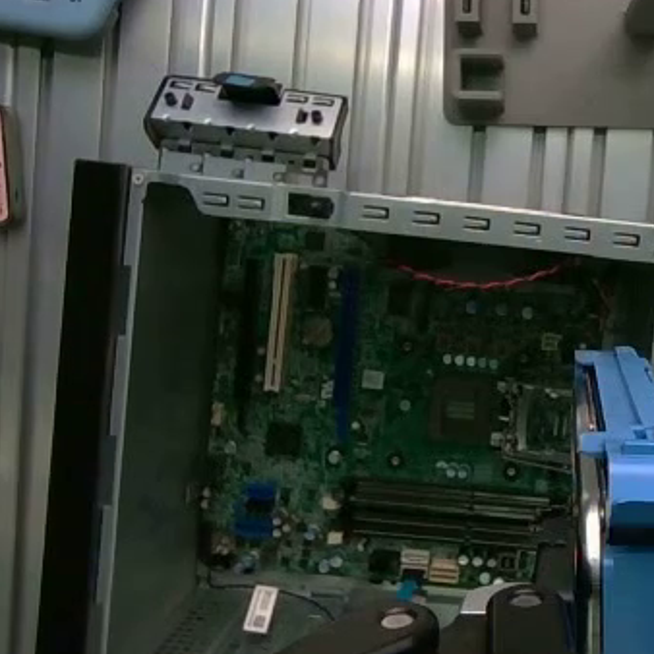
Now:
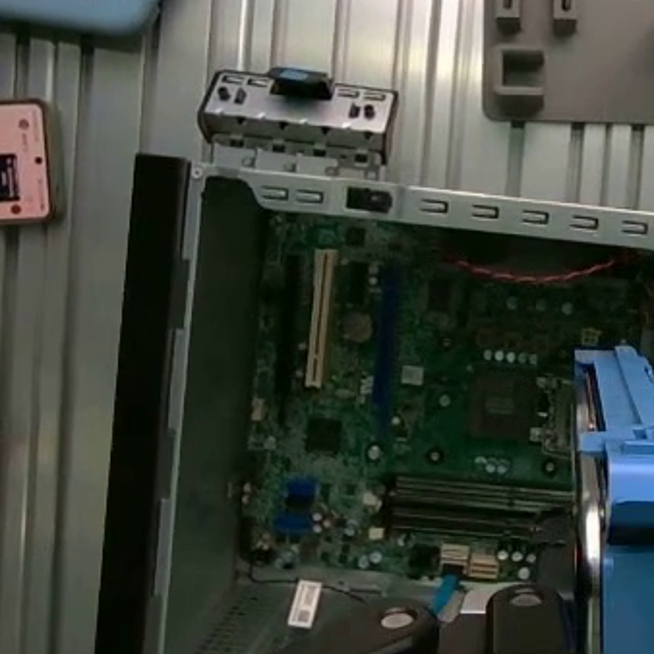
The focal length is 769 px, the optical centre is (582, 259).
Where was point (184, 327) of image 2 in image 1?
[126, 334]
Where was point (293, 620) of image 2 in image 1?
[248, 625]
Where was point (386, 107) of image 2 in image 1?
[334, 112]
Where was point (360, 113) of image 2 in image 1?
[308, 118]
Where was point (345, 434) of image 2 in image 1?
[305, 438]
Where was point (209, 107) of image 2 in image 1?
[156, 112]
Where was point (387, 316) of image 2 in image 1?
[347, 320]
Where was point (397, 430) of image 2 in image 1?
[358, 434]
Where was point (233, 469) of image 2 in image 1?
[191, 473]
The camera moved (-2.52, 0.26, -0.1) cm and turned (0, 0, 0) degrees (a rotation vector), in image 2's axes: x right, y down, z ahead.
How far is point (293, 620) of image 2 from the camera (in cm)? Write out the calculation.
In image 1: (248, 625)
Lens distortion: small
With the camera's turn undone = (248, 625) rotated by (0, 0, 0) degrees = (248, 625)
Disparity in x = 248 - 293 = -45 px
Pixels from centre = 248 - 582 = -334 px
Depth = (focal length × move right - pixels from centre × move ahead) / disparity = (769 × (-2.52) - (-334) × (-0.1)) / (-45) = (-1937.88 - 33.4) / (-45) = -1971.28 / (-45) = 43.8 cm
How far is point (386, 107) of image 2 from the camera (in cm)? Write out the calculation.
In image 1: (334, 112)
Lens distortion: small
With the camera's turn undone = (334, 112) rotated by (0, 0, 0) degrees = (334, 112)
Disparity in x = 334 - 386 = -52 px
Pixels from centre = 334 - 582 = -248 px
Depth = (focal length × move right - pixels from centre × move ahead) / disparity = (769 × (-2.52) - (-248) × (-0.1)) / (-52) = (-1937.88 - 24.8) / (-52) = -1962.68 / (-52) = 37.7 cm
